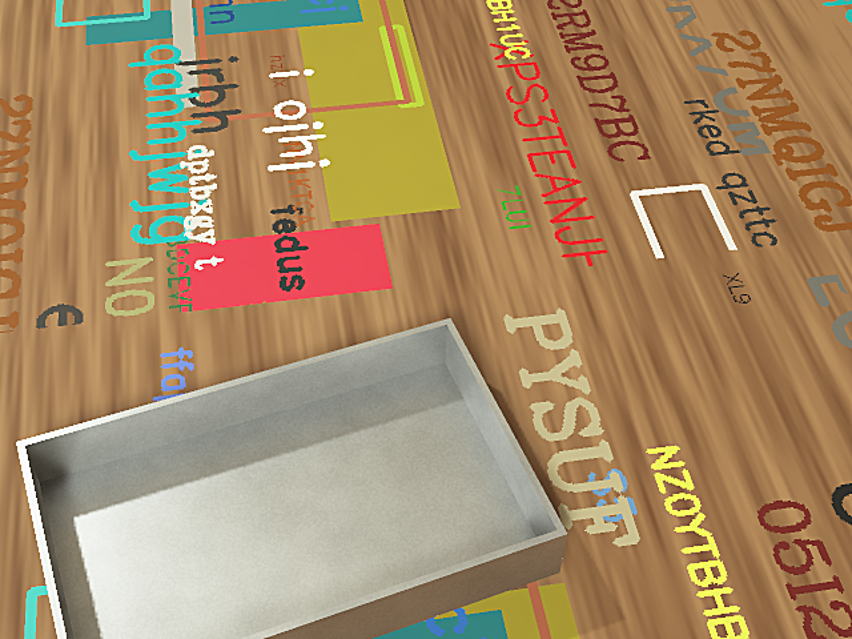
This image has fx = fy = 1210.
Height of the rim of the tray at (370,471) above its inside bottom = 2.0 centimeters
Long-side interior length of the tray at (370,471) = 13.7 centimeters
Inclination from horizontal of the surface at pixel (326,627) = 90 deg
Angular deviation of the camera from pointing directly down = 41 deg
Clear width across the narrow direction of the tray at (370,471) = 8.4 centimeters
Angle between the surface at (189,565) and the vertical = 90 deg
